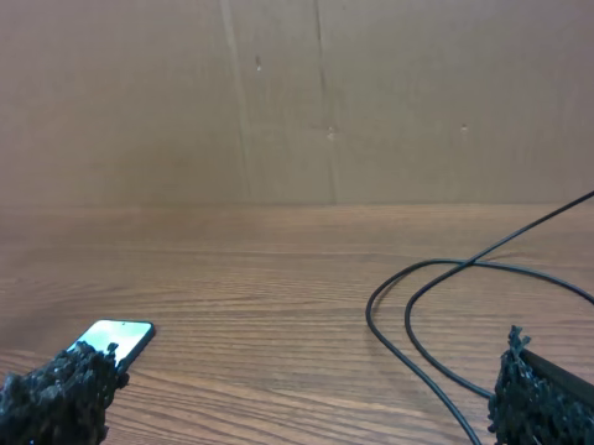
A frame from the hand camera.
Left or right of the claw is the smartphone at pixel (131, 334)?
Left
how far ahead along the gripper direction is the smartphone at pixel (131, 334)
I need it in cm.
Around 25.0 centimeters
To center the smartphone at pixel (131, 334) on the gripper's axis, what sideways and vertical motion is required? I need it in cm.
18.2 centimeters left; 20.4 centimeters down
